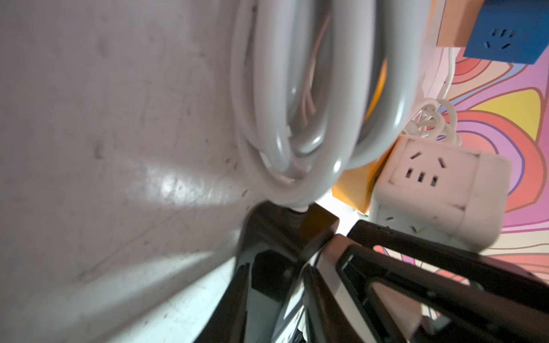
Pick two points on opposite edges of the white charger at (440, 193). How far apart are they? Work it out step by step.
Physical span ≈ 5.7 cm
Opposite edges: (429, 240), (452, 145)
Apparent span = √((452 - 429)² + (240 - 145)²) = 98 px
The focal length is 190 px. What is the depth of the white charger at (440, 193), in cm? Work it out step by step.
Depth = focal length · physical span / apparent span = 190 · 5.7 / 98 = 11.1 cm
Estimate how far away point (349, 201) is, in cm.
14.6
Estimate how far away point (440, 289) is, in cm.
7.6
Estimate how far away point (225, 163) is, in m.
0.075
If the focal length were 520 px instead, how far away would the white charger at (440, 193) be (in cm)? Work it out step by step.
Depth = focal length · physical span / apparent span = 520 · 5.7 / 98 = 30.2 cm
